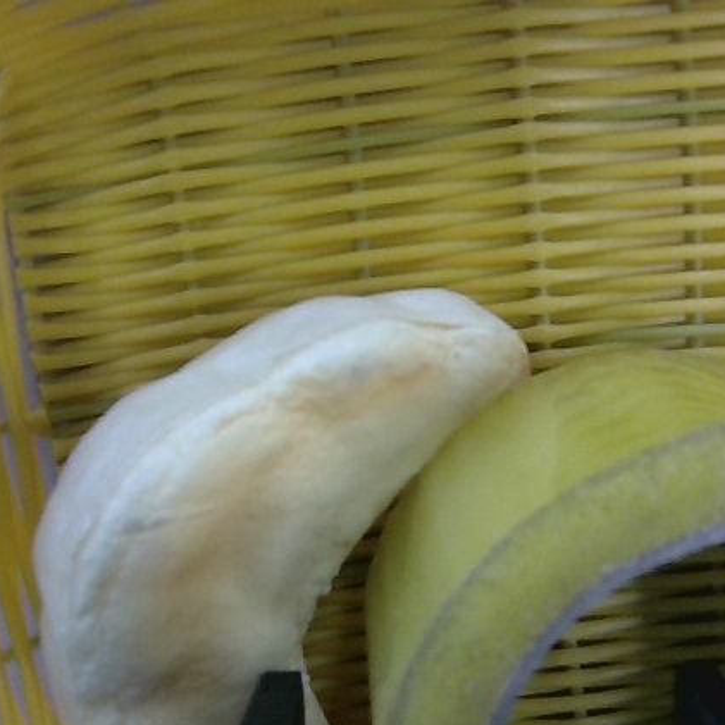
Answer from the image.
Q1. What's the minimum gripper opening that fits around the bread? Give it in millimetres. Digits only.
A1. 49

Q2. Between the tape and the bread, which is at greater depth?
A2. bread

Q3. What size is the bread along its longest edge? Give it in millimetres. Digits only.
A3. 92

